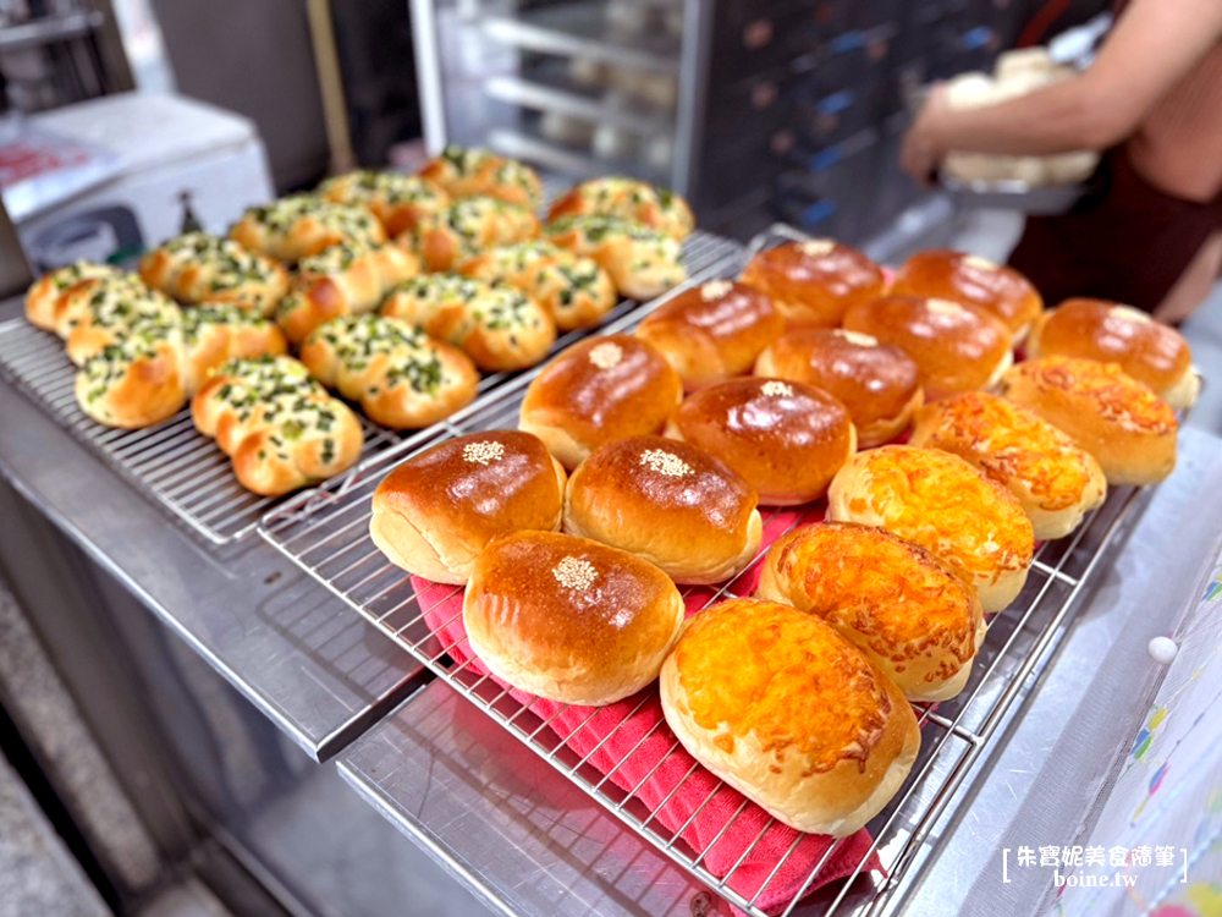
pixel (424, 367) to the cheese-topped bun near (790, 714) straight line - 0.290 meters
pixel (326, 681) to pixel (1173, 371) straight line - 0.449 meters
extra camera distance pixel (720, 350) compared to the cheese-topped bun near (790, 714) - 0.185 meters
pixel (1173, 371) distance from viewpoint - 0.618 meters
